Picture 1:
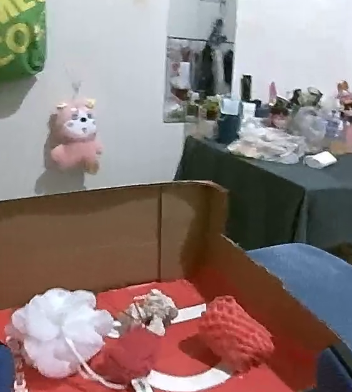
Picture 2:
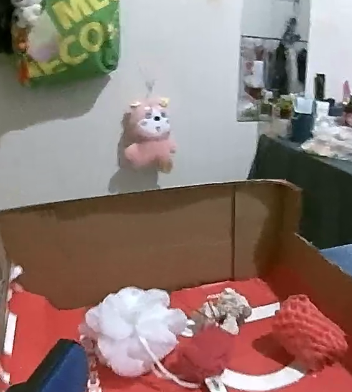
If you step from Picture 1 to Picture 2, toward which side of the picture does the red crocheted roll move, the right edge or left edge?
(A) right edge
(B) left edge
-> A
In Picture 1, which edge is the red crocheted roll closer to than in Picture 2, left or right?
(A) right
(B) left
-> B
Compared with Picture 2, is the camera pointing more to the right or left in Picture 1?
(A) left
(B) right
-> B
